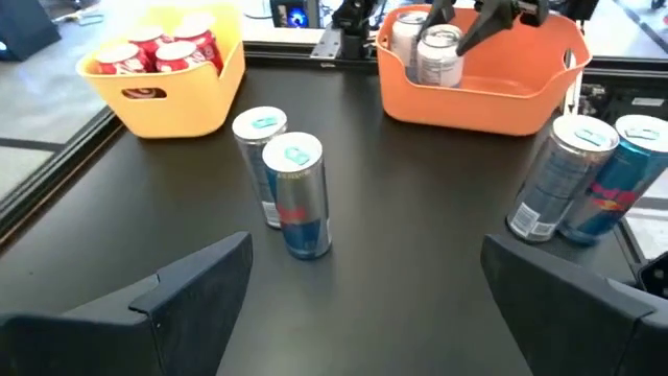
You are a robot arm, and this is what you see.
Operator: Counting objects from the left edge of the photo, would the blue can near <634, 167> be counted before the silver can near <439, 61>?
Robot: no
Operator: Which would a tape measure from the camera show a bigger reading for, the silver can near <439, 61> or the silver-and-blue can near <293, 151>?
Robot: the silver can
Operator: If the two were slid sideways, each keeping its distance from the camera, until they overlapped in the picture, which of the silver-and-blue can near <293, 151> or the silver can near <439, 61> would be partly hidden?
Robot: the silver can
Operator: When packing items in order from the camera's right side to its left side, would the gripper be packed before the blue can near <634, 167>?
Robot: no
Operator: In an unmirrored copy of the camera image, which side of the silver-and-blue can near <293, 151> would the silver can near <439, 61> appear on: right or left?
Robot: right
